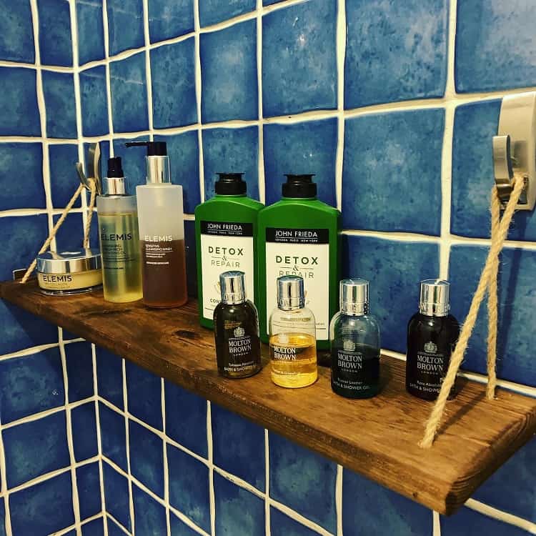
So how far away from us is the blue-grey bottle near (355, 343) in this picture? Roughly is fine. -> about 701 mm
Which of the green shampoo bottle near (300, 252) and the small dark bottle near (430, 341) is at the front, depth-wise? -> the small dark bottle
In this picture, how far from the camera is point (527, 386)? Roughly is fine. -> about 711 mm
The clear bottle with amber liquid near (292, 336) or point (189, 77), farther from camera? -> point (189, 77)
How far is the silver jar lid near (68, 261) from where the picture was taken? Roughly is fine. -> about 1053 mm
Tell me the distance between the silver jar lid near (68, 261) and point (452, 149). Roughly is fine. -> about 542 mm
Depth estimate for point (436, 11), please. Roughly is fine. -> about 724 mm
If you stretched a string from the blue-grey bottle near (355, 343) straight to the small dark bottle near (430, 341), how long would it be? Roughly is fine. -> about 64 mm
